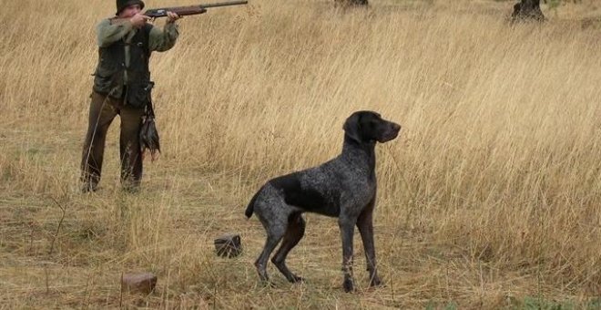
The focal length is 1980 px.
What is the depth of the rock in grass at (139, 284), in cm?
1079.7
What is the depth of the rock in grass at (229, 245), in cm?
1275.8
